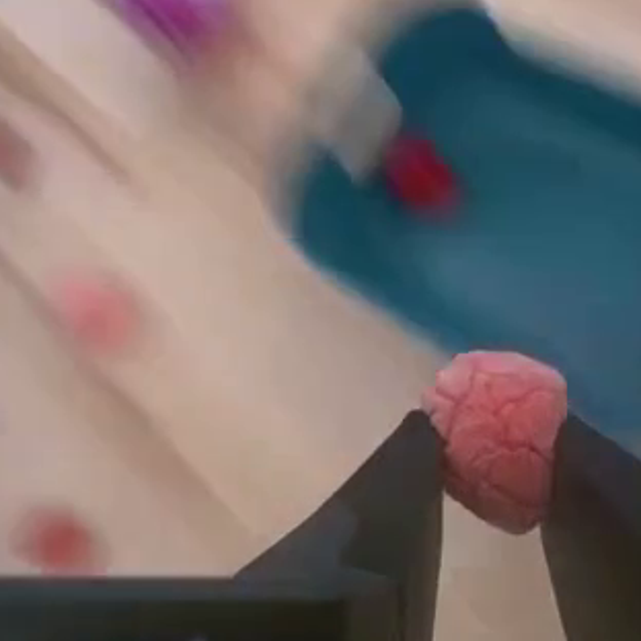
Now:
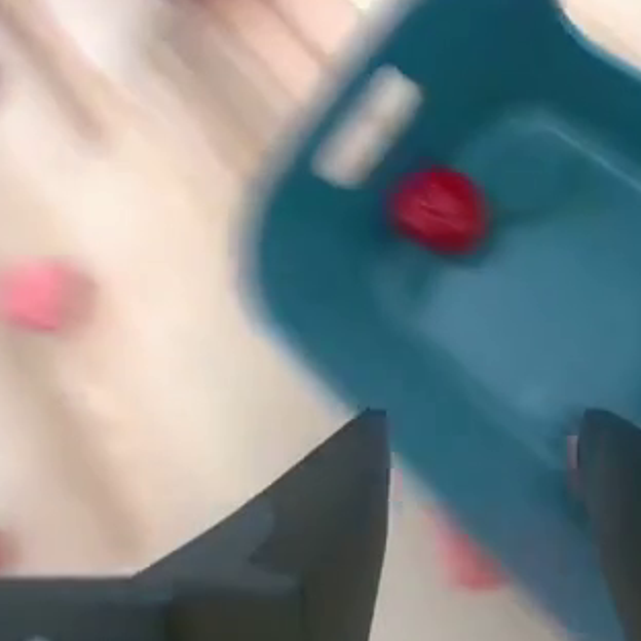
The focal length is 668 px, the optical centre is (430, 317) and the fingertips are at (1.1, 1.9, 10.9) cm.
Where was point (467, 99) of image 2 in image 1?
[437, 107]
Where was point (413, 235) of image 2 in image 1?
[411, 207]
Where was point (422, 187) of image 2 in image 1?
[412, 172]
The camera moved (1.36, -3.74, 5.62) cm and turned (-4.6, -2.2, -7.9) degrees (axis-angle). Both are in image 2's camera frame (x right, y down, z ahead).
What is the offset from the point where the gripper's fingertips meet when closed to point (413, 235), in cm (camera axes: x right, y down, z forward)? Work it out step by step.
Match in image 1: (411, 207)
Lens distortion: small
Corrected for the turn = (411, 207) rotated by (4.6, 2.2, 7.9) degrees = (456, 151)
Shift in y = 151 - 235 = -84 px
Pixels from centre = 151 - 317 = -166 px
Depth = (focal length * move down - pixels from centre * move ahead) / shift = (668 * (-3.74) - (-166) * 5.62) / (-84) = (-2498.32 - (-932.92)) / (-84) = -1565.4 / (-84) = 18.6 cm
Right of the camera = (x - centre x) * depth / focal length = (413 - 430) * 18.6 / 668 = -0.5 cm
Down from the camera = (y - centre y) * depth / focal length = (235 - 317) * 18.6 / 668 = -2.3 cm
Offset = (right, down, depth) - fingertips = (-0.5, -2.3, 18.6) - (1.1, 1.9, 10.9) = (-1.6, -4.2, 7.7) cm
Is that point where the fingertips would close? no
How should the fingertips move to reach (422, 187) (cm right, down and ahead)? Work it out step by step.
Match in image 1: (412, 172)
Lens distortion: small
Corrected for the turn = (412, 172) rotated by (4.6, 2.2, 7.9) degrees = (462, 115)
Shift in y = 115 - 187 = -72 px
Pixels from centre = 115 - 317 = -202 px
Depth = (focal length * move down - pixels from centre * move ahead) / shift = (668 * (-3.74) - (-202) * 5.62) / (-72) = (-2498.32 - (-1135.24)) / (-72) = -1363.08 / (-72) = 18.9 cm
Right of the camera = (x - centre x) * depth / focal length = (422 - 430) * 18.9 / 668 = -0.2 cm
Down from the camera = (y - centre y) * depth / focal length = (187 - 317) * 18.9 / 668 = -3.7 cm
Offset = (right, down, depth) - fingertips = (-0.2, -3.7, 18.9) - (1.1, 1.9, 10.9) = (-1.3, -5.6, 8.0) cm
Is that point where the fingertips would close? no
